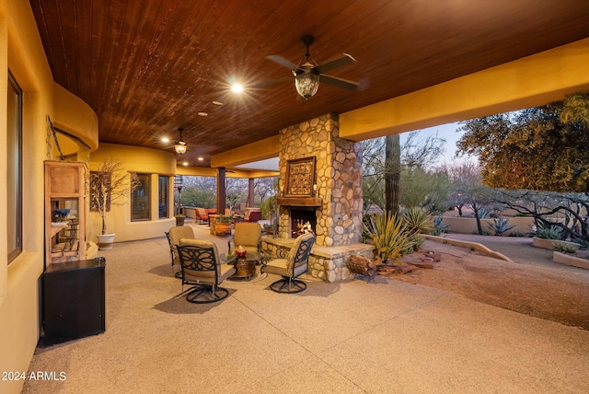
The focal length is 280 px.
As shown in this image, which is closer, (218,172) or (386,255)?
(386,255)

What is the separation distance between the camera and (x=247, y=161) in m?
8.63

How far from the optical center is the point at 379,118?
452cm

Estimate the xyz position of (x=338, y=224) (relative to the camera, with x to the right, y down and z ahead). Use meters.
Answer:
(0.86, 0.53, 5.42)

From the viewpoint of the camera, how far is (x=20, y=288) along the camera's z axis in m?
2.09

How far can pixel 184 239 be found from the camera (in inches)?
148

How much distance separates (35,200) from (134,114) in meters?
3.10

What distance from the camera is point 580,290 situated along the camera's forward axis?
4539 mm

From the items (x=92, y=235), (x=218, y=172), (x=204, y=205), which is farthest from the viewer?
(x=204, y=205)

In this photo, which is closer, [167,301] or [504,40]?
[504,40]

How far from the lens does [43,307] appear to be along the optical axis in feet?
9.00

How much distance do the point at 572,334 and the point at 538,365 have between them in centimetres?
105

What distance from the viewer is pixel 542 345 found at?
2801mm

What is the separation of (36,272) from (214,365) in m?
1.95

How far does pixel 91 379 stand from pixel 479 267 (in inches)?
266

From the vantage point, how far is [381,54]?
9.91 ft

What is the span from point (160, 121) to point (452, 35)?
5347 millimetres

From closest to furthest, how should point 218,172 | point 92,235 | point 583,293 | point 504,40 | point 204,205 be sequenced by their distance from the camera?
point 504,40, point 583,293, point 92,235, point 218,172, point 204,205

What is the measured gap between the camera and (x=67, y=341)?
2818mm

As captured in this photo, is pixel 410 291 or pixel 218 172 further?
pixel 218 172

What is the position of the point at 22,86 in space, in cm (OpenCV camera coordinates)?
(-259, -105, 262)

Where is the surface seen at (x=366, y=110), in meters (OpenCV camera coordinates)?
(1.25, -1.50, 4.75)

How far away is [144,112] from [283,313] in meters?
4.47
